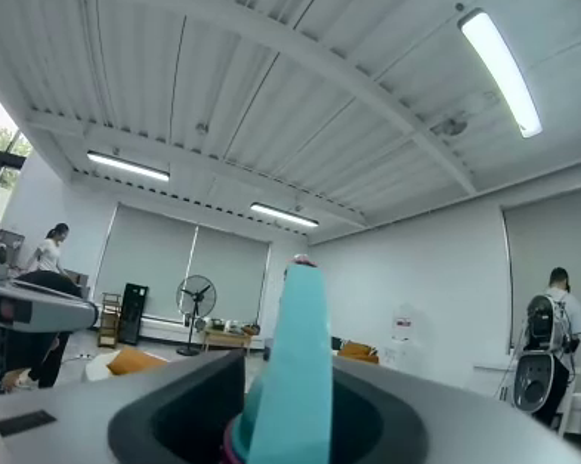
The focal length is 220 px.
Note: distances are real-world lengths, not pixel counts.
distance from the spot at pixel [296, 173] to the spot at pixel [294, 120] is roughly 93 cm
The spot at pixel [266, 136] is at a depth of 229 cm.
The camera sees the spot at pixel [435, 71] at a depth of 129 cm.
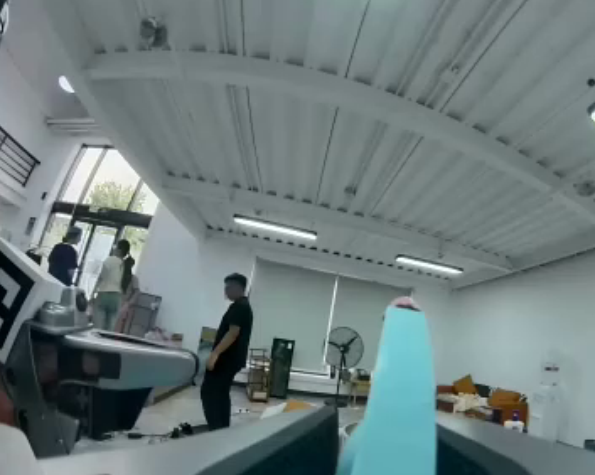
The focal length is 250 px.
distance from the spot at pixel [533, 320] to the spot at pixel [587, 310] is roughly 90 cm
The spot at pixel [289, 297] is at a depth of 499 cm.
The camera sees the spot at pixel [337, 133] at a depth of 215 cm.
